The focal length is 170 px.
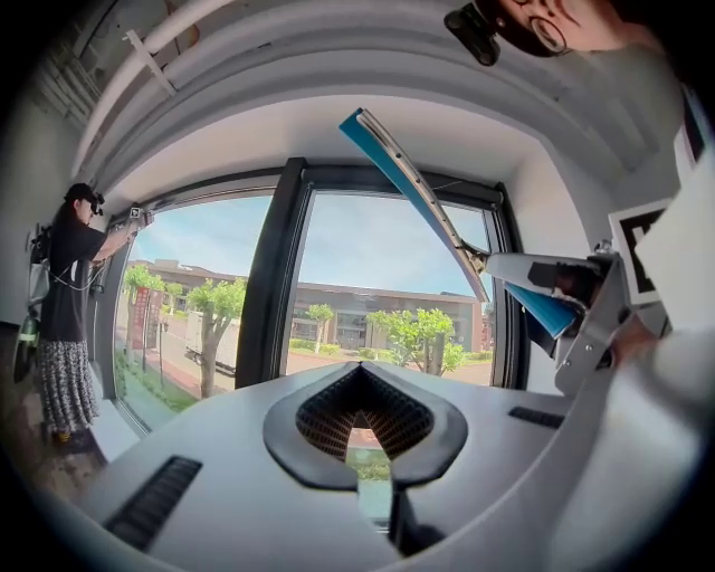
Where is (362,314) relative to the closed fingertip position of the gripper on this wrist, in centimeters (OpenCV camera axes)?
(0.6, 5.3, 40.9)

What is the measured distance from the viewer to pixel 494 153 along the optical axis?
0.387m

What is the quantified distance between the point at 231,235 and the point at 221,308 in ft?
1.006

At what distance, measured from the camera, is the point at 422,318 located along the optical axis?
1.673ft

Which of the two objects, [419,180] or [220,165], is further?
[220,165]

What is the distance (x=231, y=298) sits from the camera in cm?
54.3

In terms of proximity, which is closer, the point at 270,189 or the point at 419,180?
the point at 419,180

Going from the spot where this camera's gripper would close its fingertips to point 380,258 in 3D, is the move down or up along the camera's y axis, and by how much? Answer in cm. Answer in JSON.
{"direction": "up", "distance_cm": 12.6}

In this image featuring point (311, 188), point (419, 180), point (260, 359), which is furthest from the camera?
point (311, 188)

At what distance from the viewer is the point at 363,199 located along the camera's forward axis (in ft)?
1.974

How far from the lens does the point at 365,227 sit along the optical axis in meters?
0.579

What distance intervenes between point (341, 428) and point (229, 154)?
903 mm

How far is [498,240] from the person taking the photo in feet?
1.716

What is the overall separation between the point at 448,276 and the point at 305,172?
0.638 metres

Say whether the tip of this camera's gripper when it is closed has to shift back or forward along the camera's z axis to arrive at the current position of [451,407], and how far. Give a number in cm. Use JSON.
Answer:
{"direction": "back", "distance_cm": 5.6}

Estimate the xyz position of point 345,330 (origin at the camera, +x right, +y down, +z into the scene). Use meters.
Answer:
(-0.038, 0.155, 0.511)

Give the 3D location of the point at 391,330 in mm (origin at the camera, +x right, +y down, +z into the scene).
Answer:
(104, 155, 507)

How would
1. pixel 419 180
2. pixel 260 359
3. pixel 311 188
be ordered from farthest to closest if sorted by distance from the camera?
pixel 311 188 → pixel 260 359 → pixel 419 180

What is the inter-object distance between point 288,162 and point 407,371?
76.1 centimetres

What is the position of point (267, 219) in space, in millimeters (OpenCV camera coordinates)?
(-299, -201, 503)

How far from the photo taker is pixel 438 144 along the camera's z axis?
0.424m

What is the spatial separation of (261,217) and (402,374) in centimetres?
73.4

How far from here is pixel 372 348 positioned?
498 mm

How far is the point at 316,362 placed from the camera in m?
0.492

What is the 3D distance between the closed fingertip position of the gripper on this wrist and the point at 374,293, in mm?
424

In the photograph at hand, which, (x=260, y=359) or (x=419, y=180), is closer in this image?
(x=419, y=180)

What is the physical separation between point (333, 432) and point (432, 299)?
51.6 cm
